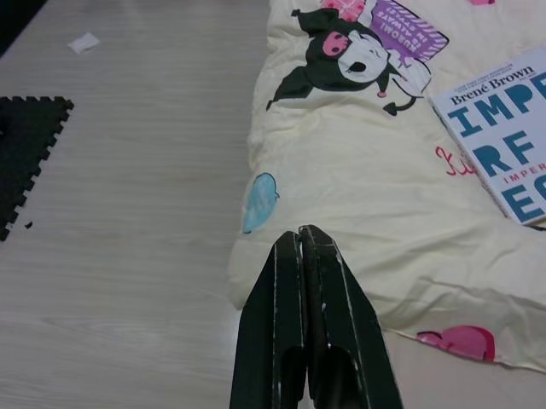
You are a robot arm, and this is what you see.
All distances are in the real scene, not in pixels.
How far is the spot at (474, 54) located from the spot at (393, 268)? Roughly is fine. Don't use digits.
thirty-five centimetres
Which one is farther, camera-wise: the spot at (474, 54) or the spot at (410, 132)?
the spot at (474, 54)
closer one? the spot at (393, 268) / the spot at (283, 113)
the spot at (393, 268)
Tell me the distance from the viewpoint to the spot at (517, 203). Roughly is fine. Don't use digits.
thirty-nine centimetres
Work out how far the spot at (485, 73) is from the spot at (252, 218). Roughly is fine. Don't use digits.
thirty-six centimetres
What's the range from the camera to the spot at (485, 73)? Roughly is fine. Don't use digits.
forty-six centimetres
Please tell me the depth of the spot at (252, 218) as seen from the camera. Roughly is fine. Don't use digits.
forty-seven centimetres
